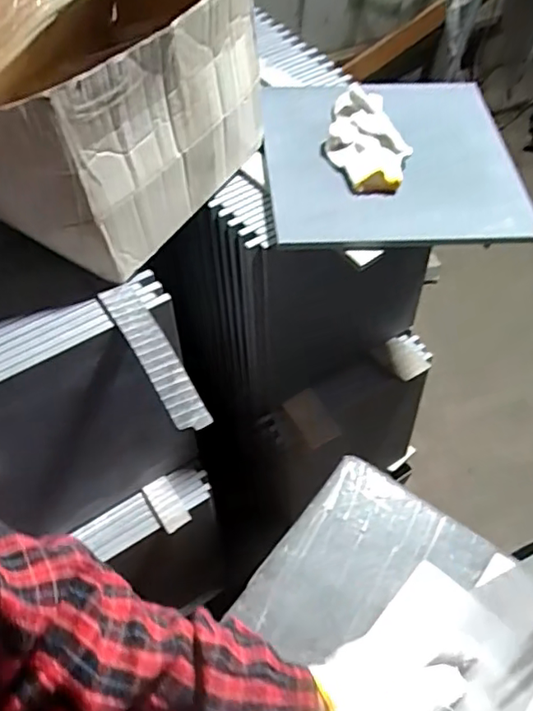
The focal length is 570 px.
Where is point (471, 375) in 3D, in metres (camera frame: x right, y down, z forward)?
(0.502, 0.056, 1.461)

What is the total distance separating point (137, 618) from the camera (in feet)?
0.950

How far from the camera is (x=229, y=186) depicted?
2.345 feet

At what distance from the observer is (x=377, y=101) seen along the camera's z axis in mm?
780

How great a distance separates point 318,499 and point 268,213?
1.117 ft

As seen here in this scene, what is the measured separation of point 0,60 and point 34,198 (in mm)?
121

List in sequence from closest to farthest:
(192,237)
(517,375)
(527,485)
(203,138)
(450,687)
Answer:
(450,687) < (203,138) < (192,237) < (527,485) < (517,375)

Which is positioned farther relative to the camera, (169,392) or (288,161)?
(288,161)

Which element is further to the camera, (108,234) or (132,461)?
(132,461)

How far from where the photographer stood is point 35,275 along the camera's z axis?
2.190 ft

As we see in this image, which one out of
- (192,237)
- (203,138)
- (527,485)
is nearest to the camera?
(203,138)

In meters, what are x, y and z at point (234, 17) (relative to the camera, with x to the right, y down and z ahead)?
(-0.036, -0.335, 0.621)

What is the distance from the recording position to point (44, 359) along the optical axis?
1.905 feet

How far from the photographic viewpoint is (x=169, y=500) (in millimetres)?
789

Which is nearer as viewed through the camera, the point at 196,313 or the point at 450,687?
the point at 450,687

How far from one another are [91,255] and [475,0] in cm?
98.4

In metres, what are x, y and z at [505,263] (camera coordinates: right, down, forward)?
(0.652, -0.243, 1.680)

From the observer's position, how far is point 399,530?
652 mm

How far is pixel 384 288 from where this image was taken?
0.896m

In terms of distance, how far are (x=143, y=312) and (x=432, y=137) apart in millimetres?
435

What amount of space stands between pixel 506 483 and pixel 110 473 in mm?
1003

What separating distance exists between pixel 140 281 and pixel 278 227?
0.165 m

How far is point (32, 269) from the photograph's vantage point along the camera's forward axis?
2.199 feet
